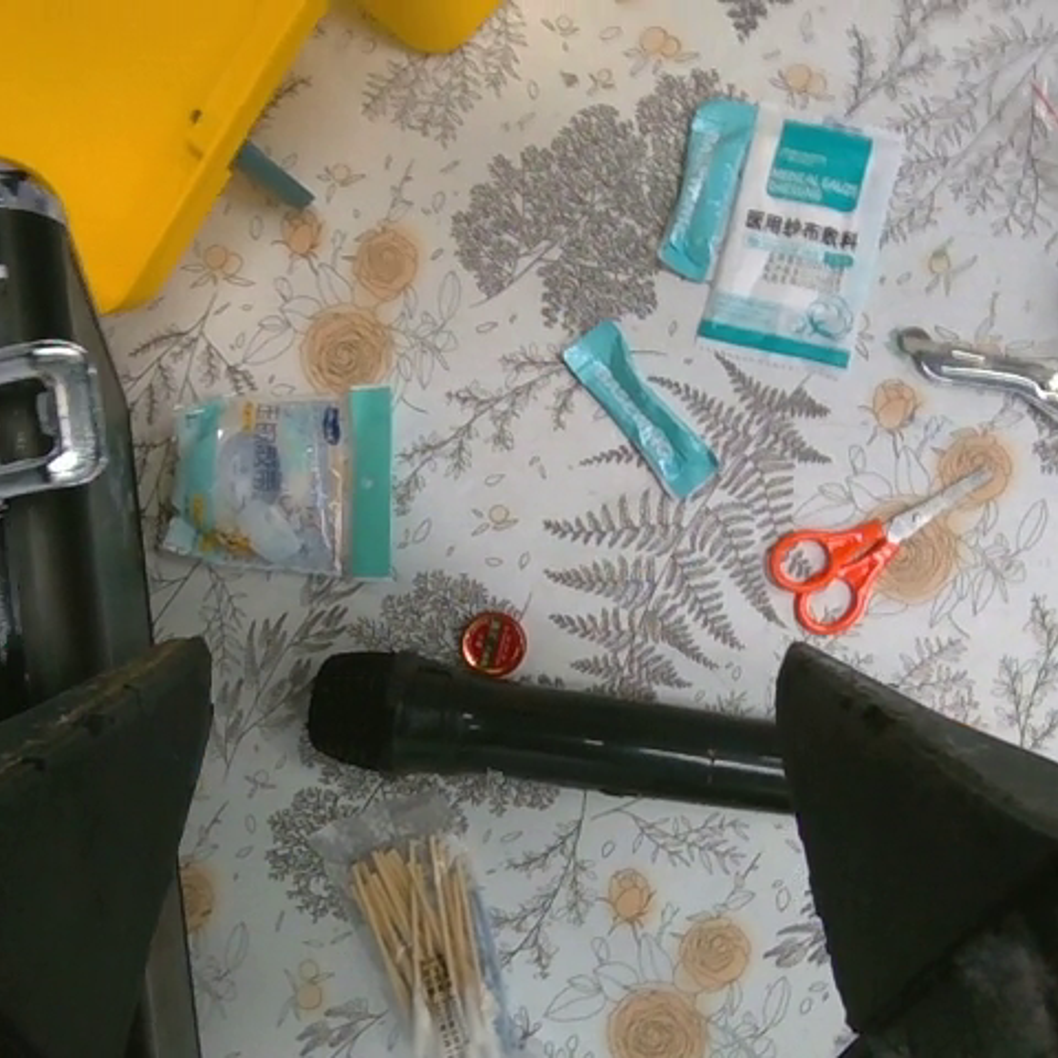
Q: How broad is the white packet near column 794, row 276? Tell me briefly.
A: Close to 2.3in.
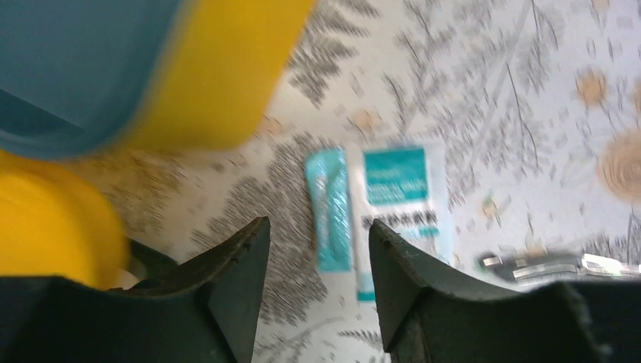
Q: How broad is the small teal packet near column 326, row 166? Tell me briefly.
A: Close to 0.8in.
